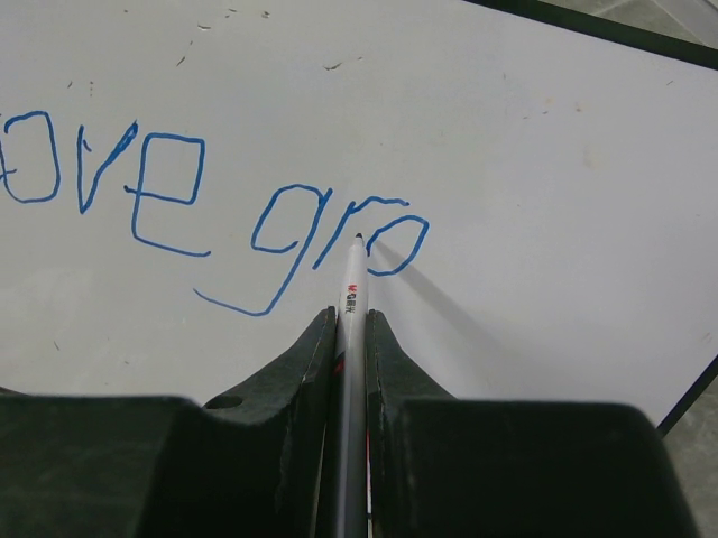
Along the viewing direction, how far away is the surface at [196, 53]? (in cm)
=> It's about 18.2 cm away.
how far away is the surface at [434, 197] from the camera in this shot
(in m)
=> I'd estimate 0.190 m.
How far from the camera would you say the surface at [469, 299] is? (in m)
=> 0.207 m from the camera.
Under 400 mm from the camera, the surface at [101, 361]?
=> Yep.
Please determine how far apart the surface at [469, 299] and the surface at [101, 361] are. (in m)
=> Estimated: 0.227 m.
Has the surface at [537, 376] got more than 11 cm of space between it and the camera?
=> Yep.
